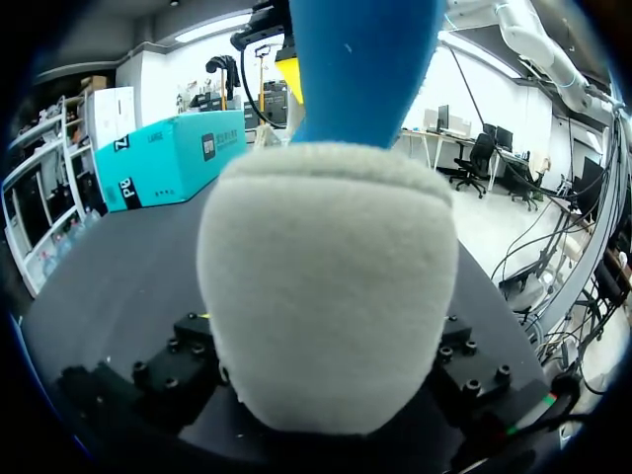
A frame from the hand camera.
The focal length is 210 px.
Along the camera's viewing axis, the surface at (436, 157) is 2547 mm out.
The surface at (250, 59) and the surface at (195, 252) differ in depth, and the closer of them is the surface at (195, 252).
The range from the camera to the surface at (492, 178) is 2406 mm.
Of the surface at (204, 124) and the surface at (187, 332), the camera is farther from the surface at (204, 124).
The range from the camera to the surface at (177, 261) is 184 mm.
